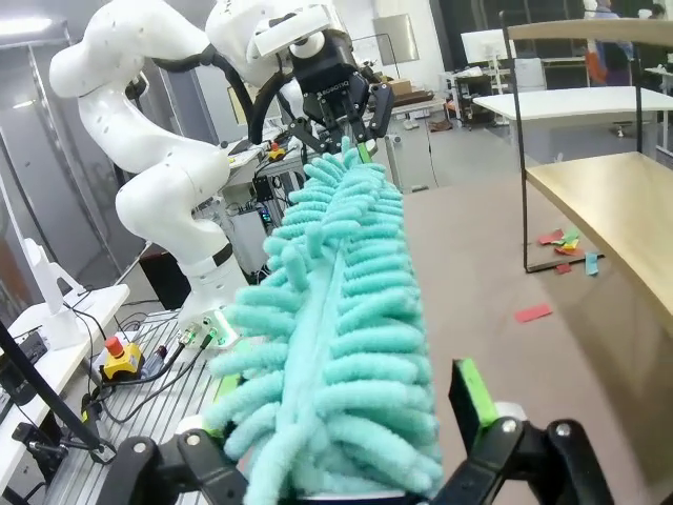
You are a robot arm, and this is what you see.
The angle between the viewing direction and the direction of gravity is 63°.
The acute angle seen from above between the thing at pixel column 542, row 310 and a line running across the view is 2°.
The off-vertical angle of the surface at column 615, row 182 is 90°.
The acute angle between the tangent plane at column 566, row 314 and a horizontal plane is 0°.
